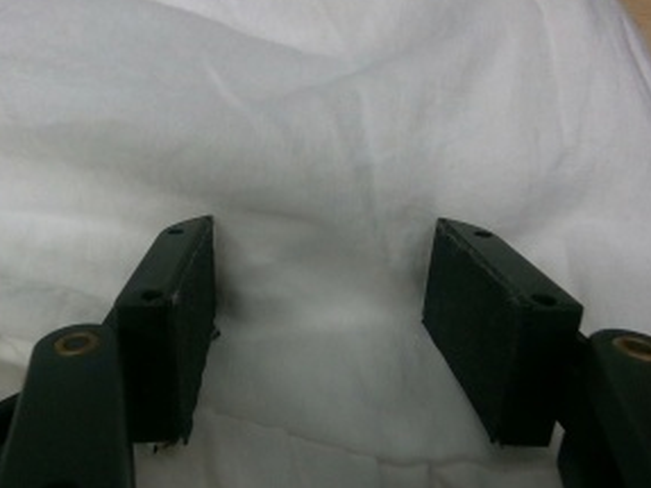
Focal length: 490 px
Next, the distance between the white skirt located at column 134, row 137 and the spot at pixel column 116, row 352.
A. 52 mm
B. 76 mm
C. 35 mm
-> B. 76 mm
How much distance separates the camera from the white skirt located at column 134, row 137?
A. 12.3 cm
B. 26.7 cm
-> A. 12.3 cm
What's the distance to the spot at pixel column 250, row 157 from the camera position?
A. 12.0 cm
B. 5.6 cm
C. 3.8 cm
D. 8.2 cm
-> A. 12.0 cm
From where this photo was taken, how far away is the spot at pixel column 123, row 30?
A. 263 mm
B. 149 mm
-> B. 149 mm
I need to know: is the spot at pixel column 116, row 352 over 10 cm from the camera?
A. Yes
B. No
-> B. No
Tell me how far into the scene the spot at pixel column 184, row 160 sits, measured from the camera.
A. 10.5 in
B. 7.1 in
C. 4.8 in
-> C. 4.8 in
